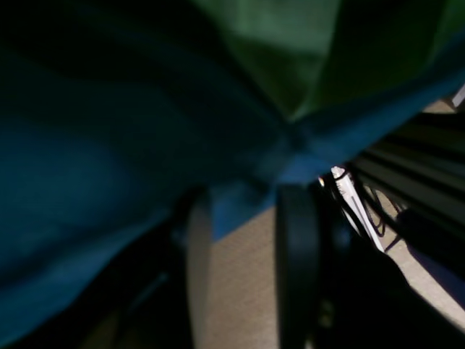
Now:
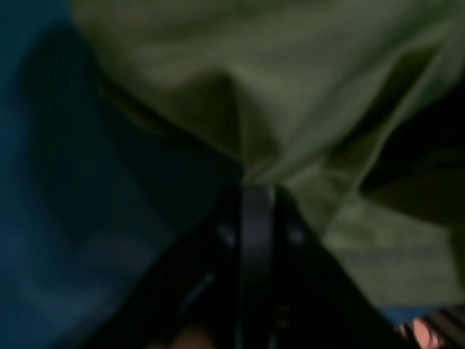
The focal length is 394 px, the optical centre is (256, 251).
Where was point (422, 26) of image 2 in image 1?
out of view
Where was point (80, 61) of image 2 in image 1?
out of view
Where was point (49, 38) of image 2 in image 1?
out of view
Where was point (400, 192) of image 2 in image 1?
out of view
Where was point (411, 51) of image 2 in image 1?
out of view
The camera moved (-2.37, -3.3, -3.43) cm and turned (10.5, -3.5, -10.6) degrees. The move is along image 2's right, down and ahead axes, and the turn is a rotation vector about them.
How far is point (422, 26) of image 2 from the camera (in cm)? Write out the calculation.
Match in image 1: out of view, so can't triangulate
Depth: about 13.0 cm
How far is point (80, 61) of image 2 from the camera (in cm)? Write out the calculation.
Match in image 1: out of view, so can't triangulate
Depth: about 14.6 cm
